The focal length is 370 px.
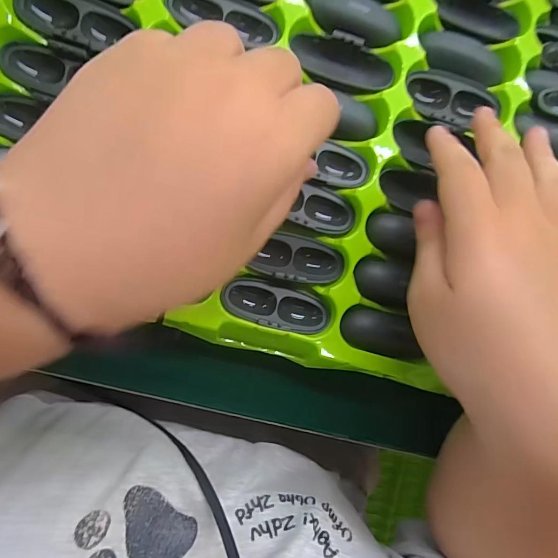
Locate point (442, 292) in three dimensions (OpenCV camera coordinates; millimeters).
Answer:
(76, 6, 171)

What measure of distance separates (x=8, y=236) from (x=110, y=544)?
0.540 ft

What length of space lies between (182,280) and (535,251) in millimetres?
153

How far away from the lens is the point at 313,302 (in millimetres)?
237

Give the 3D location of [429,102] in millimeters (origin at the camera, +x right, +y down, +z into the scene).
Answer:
(99, -115, 242)

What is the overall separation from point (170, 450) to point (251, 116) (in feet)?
0.664

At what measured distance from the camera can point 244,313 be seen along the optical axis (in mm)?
220

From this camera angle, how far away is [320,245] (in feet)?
0.761

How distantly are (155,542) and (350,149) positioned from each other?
0.815 ft

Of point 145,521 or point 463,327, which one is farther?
point 145,521

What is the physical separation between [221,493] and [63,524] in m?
0.081

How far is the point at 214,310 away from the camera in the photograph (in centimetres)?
21.5

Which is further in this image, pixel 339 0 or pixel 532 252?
pixel 339 0

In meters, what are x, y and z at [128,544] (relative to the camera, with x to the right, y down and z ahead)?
(-0.076, 0.134, 0.186)

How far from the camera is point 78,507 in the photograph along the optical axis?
0.186 metres

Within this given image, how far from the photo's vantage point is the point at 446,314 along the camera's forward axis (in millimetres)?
170

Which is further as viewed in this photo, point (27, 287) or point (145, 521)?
point (145, 521)

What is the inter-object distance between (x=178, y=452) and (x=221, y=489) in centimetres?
3.5

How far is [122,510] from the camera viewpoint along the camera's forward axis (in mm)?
194

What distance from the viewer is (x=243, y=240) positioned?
134 mm

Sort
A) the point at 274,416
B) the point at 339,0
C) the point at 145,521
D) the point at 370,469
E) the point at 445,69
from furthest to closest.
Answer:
the point at 370,469, the point at 274,416, the point at 445,69, the point at 339,0, the point at 145,521

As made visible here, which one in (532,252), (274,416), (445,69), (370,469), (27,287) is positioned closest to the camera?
(27,287)

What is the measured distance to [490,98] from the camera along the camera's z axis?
24.0 cm
